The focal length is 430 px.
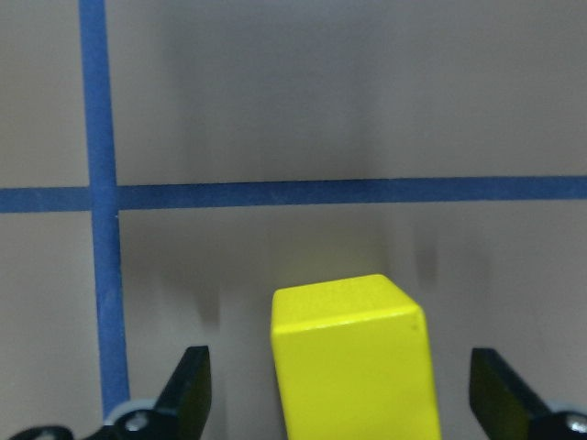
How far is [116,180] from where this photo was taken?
171 mm

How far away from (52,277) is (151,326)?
45 mm

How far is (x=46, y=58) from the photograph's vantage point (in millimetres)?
166

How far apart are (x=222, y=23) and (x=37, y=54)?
0.241 feet

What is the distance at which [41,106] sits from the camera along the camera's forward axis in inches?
6.59

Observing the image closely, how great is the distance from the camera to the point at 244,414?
0.595ft

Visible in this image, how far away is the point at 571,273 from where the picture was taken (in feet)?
0.61

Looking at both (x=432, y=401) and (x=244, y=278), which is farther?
(x=244, y=278)

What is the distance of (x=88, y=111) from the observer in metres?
0.17

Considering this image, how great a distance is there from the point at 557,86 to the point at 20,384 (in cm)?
25.6

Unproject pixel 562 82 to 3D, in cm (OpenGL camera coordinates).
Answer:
(11.2, 5.9, -17.8)

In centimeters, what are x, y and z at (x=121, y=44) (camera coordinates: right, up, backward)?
(-6.9, 7.0, -16.7)

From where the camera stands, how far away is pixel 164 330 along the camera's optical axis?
6.96 inches

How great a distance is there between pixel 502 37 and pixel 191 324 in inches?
6.89

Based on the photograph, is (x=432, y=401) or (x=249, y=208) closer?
(x=432, y=401)

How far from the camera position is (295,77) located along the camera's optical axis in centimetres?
17.2

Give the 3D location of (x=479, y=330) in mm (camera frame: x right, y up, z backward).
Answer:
(79, -47, -184)

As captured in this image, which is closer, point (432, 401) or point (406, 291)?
point (432, 401)

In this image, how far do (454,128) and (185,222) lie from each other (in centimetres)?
11.7

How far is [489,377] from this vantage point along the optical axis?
13.0 centimetres

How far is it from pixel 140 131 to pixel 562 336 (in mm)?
200
